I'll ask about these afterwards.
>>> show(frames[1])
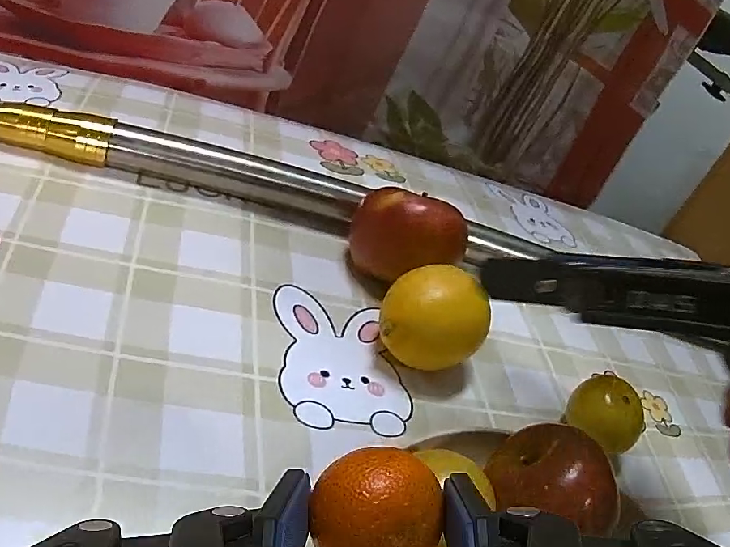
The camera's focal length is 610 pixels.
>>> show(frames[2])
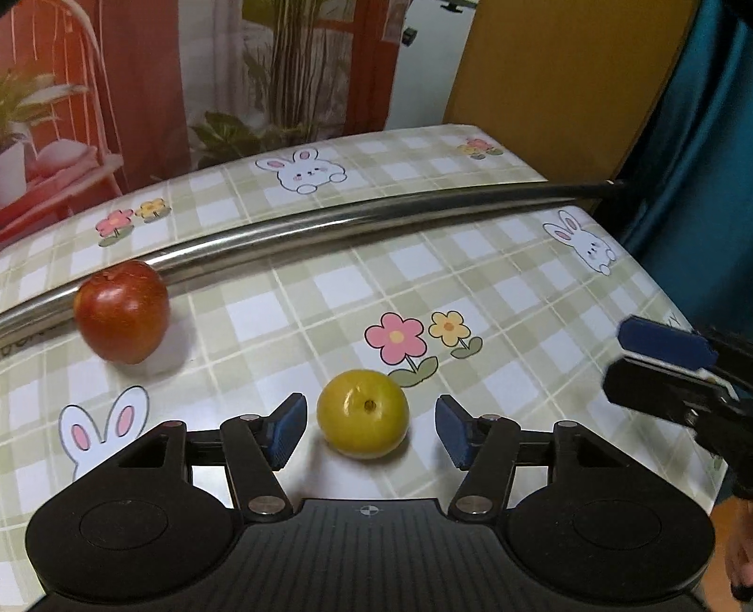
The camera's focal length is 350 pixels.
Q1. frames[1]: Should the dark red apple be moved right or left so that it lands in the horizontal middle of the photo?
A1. Left.

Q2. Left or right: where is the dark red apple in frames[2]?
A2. Left.

